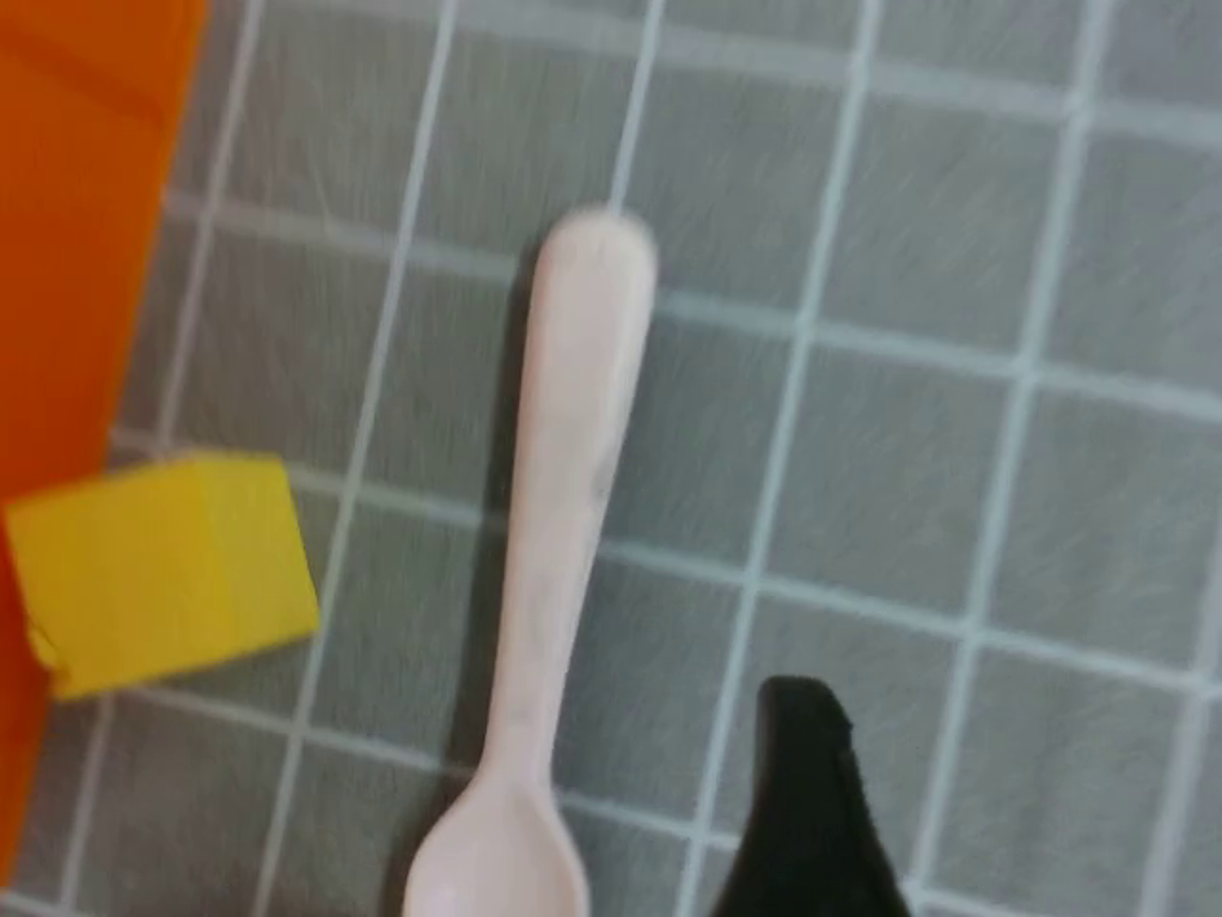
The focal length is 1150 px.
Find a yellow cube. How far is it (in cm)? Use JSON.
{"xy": [161, 564], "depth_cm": 18.6}
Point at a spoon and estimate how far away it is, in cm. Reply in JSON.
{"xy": [564, 497], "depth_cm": 20.5}
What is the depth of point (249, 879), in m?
0.223
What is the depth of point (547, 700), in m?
0.205
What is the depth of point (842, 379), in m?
0.208
